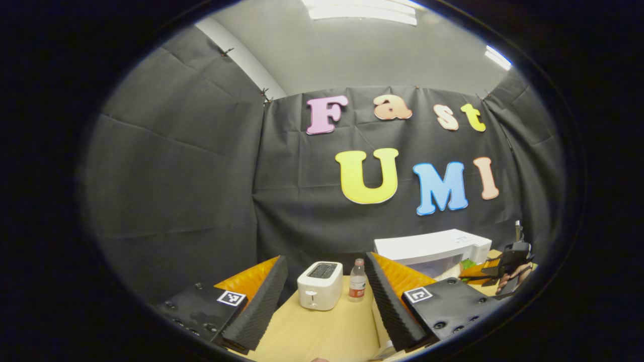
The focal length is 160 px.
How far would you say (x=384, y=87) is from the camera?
39.88 inches

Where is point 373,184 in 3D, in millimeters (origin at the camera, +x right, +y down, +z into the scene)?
(266, 3, 815)

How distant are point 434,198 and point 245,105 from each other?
131.6cm

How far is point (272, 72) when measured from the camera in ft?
6.091

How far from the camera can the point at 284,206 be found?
2.779 feet

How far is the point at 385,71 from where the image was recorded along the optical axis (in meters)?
1.649

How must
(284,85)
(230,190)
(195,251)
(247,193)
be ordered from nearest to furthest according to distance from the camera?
(195,251) → (230,190) → (247,193) → (284,85)

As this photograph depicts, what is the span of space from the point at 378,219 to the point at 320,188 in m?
0.350

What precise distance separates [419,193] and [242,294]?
0.891 m

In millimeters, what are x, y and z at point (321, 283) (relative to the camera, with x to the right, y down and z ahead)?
(-4, 363, 426)

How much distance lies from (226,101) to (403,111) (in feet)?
3.712

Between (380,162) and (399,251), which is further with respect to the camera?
(380,162)

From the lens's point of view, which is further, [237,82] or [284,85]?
[284,85]

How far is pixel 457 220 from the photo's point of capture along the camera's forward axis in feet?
2.161

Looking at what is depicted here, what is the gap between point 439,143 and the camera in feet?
2.595

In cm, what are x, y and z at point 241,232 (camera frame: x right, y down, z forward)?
(-40.9, 28.1, 71.1)

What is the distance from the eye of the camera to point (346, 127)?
94.7 cm

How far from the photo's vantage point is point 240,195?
30.09 inches

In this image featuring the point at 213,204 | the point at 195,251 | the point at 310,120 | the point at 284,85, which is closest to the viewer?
the point at 195,251

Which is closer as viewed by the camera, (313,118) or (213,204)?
(213,204)

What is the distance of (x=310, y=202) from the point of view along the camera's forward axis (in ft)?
2.735

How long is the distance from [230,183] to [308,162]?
17.72 inches

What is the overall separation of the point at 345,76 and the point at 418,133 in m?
1.859
